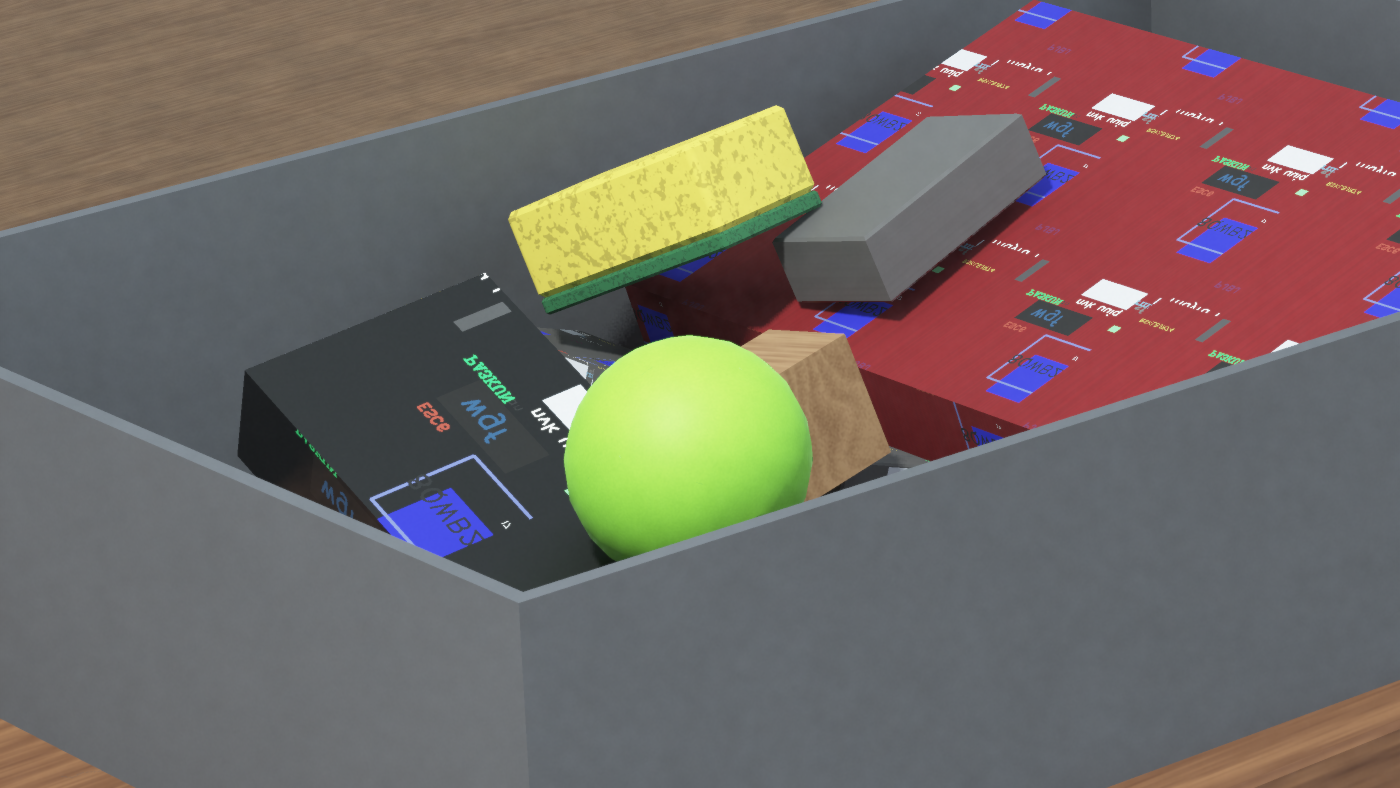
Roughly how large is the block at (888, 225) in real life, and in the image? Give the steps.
Physical size ≈ 10.0 cm
Endpoints: (797, 298), (1023, 118)
Apparent size = √((1023 − 797)² + (298 − 118)²) = 289 px
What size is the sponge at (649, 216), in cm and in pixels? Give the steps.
Physical size ≈ 10.3 cm
Endpoints: (526, 264), (803, 157)
Apparent size = √((803 − 526)² + (264 − 157)²) = 297 px
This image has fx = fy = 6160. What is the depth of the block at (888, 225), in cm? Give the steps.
Distance = focal length × physical size / apparent size = 6160 × 10.0 / 289 = 213.1 cm
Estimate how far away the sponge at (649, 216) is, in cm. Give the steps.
Distance = focal length × physical size / apparent size = 6160 × 10.3 / 297 = 213.6 cm
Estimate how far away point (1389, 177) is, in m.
2.083
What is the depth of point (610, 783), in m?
1.753
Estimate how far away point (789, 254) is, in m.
2.110
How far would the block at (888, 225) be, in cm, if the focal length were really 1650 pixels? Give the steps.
Distance = focal length × physical size / apparent size = 1650 × 10.0 / 289 = 57.1 cm
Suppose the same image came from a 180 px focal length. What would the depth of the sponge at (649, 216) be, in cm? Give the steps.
Distance = focal length × physical size / apparent size = 180 × 10.3 / 297 = 6.2 cm
